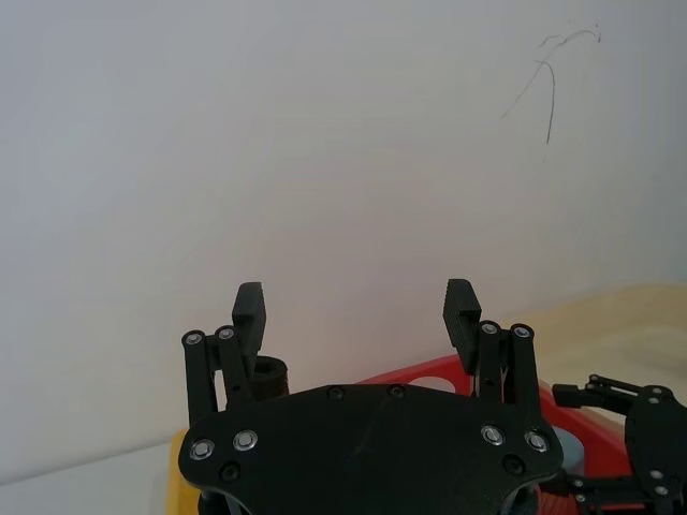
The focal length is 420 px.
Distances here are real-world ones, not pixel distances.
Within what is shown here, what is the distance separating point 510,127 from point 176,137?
1.290 ft

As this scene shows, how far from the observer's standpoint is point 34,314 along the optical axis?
42.1cm

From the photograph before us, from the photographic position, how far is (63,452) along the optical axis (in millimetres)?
458

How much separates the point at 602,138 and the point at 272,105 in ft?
1.511

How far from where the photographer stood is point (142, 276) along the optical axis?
1.470 feet

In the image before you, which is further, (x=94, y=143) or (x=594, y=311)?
(x=594, y=311)

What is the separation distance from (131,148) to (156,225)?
0.263ft

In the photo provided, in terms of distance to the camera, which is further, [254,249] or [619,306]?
[619,306]

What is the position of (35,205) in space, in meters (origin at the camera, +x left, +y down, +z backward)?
(0.291, -0.051, -0.397)

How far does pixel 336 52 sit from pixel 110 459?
51.1cm

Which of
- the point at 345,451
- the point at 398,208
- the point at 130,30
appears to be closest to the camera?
the point at 345,451

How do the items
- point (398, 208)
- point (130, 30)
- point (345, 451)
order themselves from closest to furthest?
point (345, 451), point (130, 30), point (398, 208)

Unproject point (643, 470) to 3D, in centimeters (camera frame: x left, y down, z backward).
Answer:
(-17.0, 12.0, -23.7)

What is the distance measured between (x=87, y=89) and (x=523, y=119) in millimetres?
484

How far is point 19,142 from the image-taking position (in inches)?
14.76

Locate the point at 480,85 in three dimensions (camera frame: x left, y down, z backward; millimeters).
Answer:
(-163, -205, -495)

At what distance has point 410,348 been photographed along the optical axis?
59.7 cm

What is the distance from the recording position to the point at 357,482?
3.71 inches

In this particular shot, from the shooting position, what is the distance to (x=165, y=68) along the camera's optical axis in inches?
15.40

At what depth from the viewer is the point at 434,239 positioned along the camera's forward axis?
55.3cm

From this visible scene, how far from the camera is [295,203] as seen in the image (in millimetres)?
479

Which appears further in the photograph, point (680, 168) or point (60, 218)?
point (680, 168)

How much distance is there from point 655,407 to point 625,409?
0.017 metres
